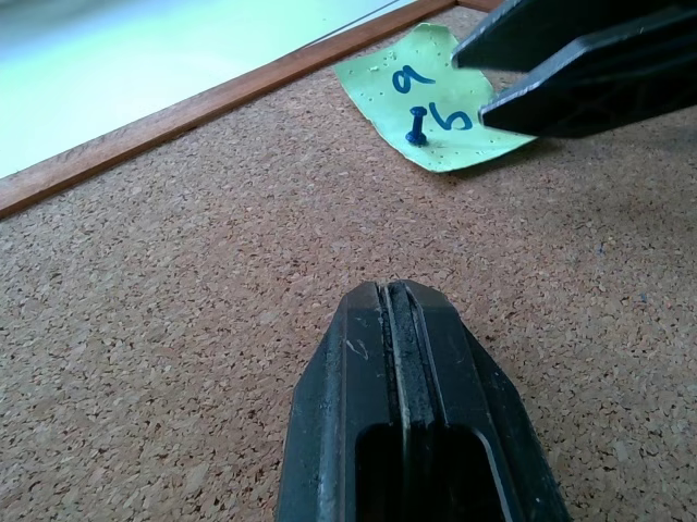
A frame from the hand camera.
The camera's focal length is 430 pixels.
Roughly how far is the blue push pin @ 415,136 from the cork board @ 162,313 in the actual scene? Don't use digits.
Ten centimetres.

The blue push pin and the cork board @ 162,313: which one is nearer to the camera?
The cork board.

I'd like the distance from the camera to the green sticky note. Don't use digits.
Eighteen centimetres.

